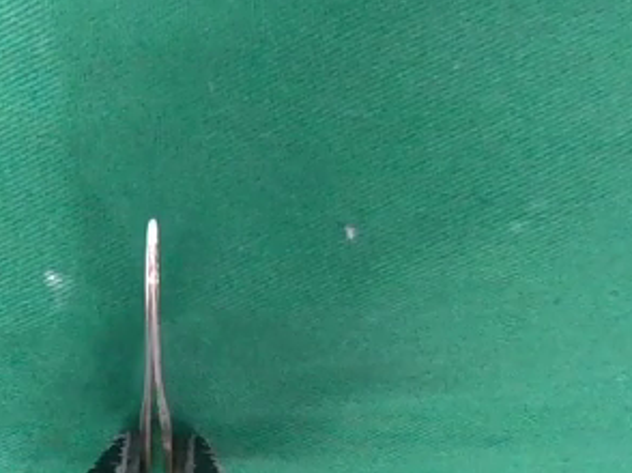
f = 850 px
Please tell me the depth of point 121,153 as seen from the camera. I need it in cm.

11.3 cm

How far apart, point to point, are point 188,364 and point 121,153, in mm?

37 mm

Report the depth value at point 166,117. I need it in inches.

4.4 in

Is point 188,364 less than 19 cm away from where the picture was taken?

yes

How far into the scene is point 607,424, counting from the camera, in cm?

14.9 cm

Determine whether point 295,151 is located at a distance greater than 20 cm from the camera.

no

